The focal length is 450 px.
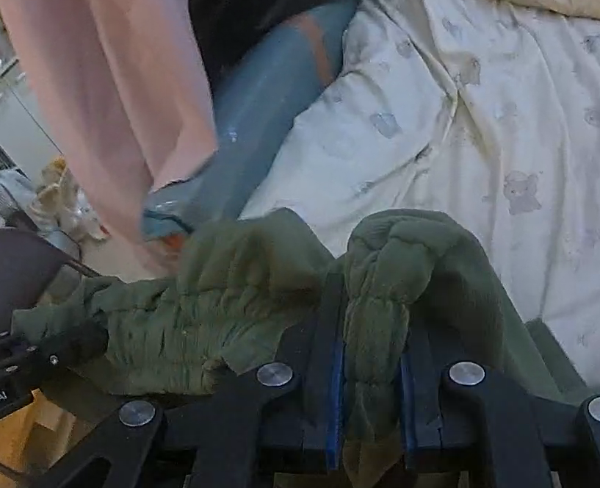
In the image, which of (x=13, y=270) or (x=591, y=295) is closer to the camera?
(x=591, y=295)

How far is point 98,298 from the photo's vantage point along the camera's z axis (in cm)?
29.3

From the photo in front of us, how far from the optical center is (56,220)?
192.2 centimetres

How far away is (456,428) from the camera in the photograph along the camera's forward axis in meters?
0.07

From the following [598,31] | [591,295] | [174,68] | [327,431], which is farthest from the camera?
[598,31]

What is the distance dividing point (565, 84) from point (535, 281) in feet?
1.19

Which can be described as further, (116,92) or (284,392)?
(116,92)

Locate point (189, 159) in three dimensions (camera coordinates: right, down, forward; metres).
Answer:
(-0.141, -0.102, 0.551)

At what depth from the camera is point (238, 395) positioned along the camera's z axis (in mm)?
82

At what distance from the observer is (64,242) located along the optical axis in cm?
185.9

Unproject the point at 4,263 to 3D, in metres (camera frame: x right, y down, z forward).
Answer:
(-0.543, 0.058, 0.697)

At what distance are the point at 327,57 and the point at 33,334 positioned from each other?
73.4 centimetres

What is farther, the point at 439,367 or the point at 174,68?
the point at 174,68

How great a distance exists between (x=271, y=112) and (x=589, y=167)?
46.3 cm

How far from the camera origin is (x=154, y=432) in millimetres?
73

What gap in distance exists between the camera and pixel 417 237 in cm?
10.8

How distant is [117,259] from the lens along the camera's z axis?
70.79 inches

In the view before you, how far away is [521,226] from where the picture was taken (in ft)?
1.66

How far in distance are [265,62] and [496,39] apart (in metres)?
0.44

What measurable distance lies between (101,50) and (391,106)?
0.50 m

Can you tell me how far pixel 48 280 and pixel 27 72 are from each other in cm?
36.3

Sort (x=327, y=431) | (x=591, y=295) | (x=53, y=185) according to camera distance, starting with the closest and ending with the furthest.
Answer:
(x=327, y=431) < (x=591, y=295) < (x=53, y=185)

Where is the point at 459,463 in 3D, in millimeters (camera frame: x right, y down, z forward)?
(27, 41, 71)
